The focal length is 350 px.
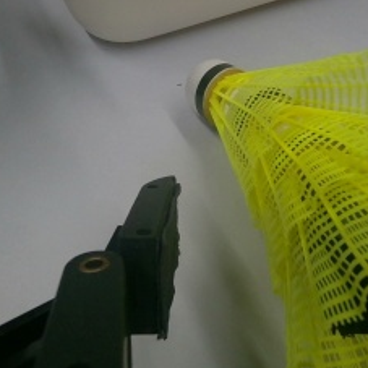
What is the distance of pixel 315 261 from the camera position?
7.4cm

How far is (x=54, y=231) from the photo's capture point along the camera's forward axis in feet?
0.46

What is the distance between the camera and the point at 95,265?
7.0 centimetres

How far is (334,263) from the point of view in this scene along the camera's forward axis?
2.74 inches

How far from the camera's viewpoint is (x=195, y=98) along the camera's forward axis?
154mm

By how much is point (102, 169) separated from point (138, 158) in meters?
0.02

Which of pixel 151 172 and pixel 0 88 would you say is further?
pixel 0 88

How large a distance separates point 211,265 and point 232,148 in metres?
0.04

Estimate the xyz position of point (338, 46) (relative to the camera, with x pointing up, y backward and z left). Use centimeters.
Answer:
(7.9, -19.4, -8.8)

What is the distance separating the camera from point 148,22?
192 mm

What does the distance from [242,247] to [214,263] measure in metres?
0.01

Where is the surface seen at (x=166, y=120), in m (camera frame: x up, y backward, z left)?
(0.030, -0.169, 0.008)

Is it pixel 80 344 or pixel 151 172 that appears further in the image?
pixel 151 172

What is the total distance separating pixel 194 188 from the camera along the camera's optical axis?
145 millimetres

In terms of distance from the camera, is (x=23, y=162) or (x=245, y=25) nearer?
(x=23, y=162)

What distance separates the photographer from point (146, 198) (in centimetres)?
8.8

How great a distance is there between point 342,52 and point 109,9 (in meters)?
0.13

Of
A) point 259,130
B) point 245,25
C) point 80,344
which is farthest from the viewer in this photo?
point 245,25

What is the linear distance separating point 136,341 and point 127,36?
0.16 m

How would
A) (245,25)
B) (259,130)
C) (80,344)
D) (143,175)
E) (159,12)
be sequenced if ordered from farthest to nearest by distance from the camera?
(245,25), (159,12), (143,175), (259,130), (80,344)

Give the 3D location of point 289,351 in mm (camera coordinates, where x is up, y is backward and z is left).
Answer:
(-49, -101, -31)

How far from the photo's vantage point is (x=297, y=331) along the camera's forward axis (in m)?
0.08
